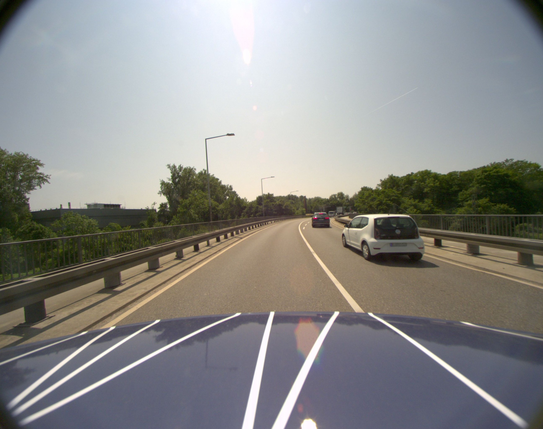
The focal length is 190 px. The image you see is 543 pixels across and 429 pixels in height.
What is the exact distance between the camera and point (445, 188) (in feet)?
241

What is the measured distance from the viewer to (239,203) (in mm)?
70401

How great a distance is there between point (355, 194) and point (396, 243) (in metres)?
80.5

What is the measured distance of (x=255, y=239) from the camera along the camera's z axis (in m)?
12.9

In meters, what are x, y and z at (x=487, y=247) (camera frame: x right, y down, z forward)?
(5.90, 0.86, 5.25)

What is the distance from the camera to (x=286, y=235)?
1448 cm

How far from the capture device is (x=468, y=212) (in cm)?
5125

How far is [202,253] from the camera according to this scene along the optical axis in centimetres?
816

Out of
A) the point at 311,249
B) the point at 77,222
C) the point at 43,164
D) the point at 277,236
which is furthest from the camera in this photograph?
the point at 43,164

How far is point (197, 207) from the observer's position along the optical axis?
58085 mm

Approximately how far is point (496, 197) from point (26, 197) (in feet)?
504

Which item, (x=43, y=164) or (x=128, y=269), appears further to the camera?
(x=43, y=164)

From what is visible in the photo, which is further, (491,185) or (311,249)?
(491,185)

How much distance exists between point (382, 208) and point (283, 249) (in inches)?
2581

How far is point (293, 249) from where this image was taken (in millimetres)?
9045

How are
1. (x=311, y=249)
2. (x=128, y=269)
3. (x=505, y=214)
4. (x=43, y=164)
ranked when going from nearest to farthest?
(x=128, y=269)
(x=311, y=249)
(x=505, y=214)
(x=43, y=164)

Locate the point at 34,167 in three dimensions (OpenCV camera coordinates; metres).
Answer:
(-82.15, -16.89, 65.82)

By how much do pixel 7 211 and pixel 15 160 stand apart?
19.1 meters

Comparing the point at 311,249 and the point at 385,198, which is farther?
the point at 385,198

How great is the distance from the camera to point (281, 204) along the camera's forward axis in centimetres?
6026

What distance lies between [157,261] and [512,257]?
29.1 feet

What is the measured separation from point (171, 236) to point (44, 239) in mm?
65148

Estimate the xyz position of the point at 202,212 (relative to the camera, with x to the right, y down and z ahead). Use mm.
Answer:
(-24384, -1356, 65879)
